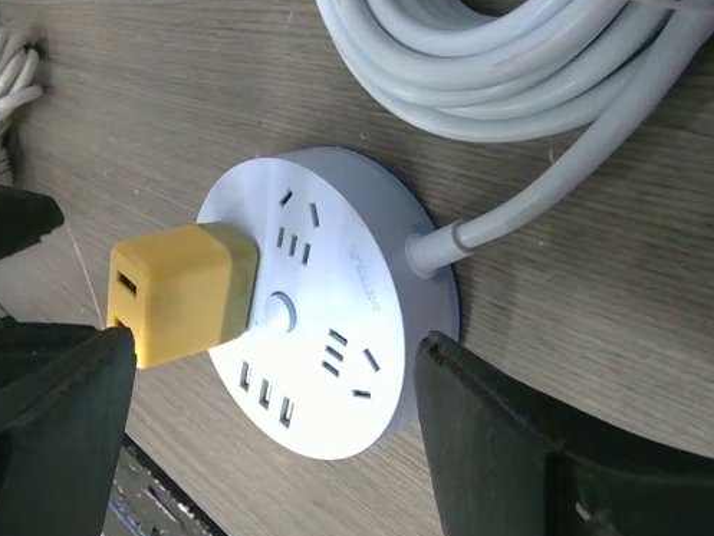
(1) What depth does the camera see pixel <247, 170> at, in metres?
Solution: 0.211 m
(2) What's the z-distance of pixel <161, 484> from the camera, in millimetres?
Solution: 380 mm
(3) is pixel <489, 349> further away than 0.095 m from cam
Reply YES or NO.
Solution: YES
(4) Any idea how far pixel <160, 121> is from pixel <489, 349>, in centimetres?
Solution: 19.1 cm
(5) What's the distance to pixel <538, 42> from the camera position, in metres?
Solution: 0.126 m
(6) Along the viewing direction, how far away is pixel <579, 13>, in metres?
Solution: 0.120 m
